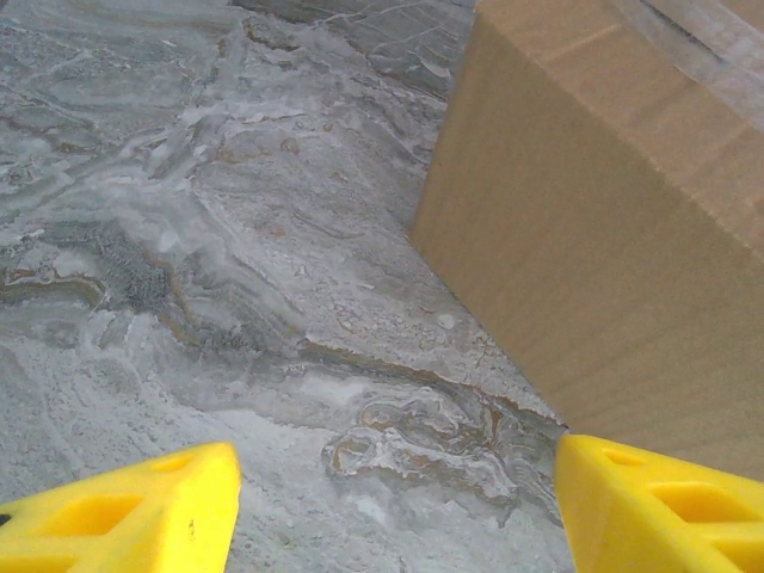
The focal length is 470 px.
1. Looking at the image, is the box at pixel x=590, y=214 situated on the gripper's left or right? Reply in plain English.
For the box, it's right.
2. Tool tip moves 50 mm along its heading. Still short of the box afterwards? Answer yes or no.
Yes
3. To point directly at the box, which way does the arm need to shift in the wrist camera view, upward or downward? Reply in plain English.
Up.
